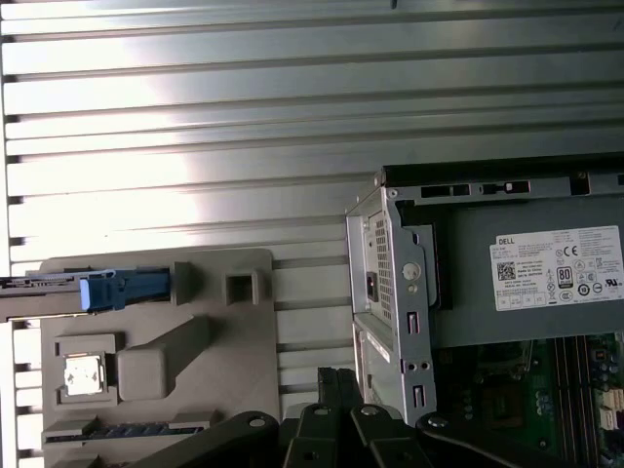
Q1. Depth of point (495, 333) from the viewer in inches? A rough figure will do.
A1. 9 in

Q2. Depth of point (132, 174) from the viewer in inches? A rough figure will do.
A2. 15 in

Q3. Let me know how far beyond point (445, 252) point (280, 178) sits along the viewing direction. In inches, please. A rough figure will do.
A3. 7 in

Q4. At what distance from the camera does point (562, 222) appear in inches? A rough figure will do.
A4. 9 in

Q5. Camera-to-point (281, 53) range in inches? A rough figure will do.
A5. 15 in

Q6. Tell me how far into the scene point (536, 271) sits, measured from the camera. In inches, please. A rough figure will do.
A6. 9 in

